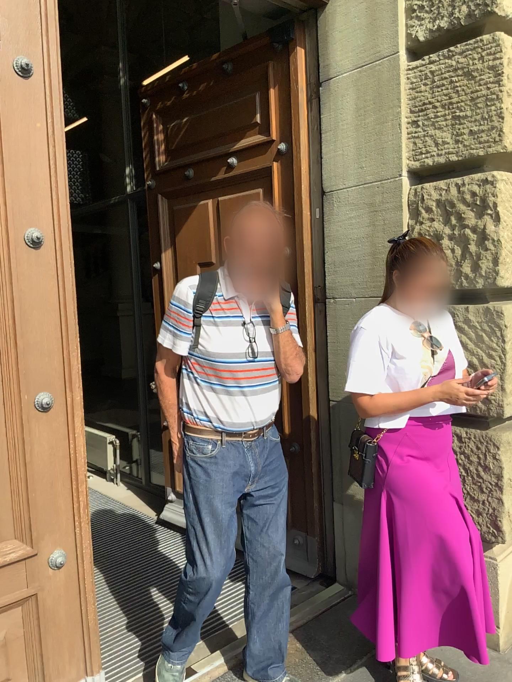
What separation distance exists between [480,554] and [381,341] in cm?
96

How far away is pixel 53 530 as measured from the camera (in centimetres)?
185

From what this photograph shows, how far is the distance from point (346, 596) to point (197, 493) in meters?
1.21

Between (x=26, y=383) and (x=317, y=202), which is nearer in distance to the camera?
(x=26, y=383)

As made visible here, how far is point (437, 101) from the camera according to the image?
90.0 inches

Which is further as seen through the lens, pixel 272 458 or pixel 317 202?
pixel 317 202

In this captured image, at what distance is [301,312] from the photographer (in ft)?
9.35

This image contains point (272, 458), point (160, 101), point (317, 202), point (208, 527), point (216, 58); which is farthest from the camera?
point (160, 101)

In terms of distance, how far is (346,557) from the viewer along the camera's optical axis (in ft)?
9.09

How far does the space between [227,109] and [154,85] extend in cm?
62

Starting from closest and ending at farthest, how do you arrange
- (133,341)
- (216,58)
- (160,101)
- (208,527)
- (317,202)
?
1. (208,527)
2. (317,202)
3. (216,58)
4. (160,101)
5. (133,341)

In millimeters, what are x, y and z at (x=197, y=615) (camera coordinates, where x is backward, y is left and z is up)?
(-2043, 207, -1013)

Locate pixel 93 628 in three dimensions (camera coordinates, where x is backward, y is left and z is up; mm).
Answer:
(-1961, 557, -1018)

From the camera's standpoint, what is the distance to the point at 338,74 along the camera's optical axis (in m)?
2.61

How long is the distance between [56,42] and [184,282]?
848mm

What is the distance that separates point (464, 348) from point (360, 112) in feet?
3.75

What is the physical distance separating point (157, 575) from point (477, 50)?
114 inches

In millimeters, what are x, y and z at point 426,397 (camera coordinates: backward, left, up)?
(-1937, -585, -216)

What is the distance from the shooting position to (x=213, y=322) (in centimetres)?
193

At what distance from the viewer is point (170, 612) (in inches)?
86.2

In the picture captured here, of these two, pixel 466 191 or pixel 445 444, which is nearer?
pixel 445 444

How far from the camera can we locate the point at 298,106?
9.15ft

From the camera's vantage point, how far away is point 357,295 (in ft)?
8.67
